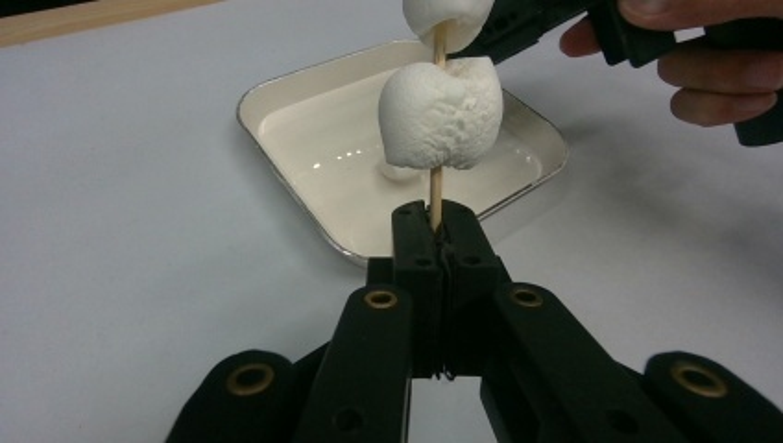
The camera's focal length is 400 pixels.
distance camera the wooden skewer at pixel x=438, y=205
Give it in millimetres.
I'd estimate 101 mm.
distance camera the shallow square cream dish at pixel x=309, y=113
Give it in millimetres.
I'd estimate 256 mm.
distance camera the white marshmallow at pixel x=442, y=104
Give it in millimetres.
I'd estimate 99 mm.
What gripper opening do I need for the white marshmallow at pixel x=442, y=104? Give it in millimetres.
Roughly 32 mm.
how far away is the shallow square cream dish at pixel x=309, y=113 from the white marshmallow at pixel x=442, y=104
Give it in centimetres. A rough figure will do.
It's about 17 cm.
